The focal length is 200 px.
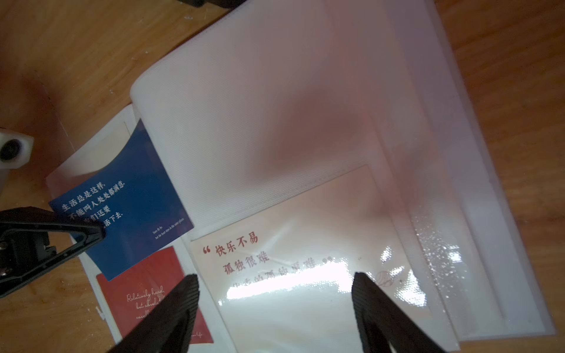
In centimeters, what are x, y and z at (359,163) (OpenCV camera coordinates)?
(5.4, -0.6, 12.9)

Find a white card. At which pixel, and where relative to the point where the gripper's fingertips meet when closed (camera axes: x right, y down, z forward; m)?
(290, 226), offset (0.009, -0.015, 0.048)

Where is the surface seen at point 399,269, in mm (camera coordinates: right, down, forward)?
(81, 59, 131)

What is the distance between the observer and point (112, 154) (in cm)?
19.3

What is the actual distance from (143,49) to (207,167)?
122 millimetres

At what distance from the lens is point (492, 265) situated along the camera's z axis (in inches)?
4.68

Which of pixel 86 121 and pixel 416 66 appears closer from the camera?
pixel 416 66

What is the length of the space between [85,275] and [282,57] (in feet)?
1.15

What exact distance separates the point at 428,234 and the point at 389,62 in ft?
0.34

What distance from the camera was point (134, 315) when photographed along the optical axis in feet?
0.75

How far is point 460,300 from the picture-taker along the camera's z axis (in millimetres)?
126

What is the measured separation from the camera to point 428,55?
4.50 inches

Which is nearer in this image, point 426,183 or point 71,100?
point 426,183

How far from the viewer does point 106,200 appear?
20.3cm

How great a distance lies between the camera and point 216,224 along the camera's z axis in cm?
16.2

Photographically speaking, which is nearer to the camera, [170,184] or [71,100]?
[170,184]

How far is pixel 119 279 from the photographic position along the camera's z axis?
22.5cm

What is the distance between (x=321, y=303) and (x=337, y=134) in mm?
115
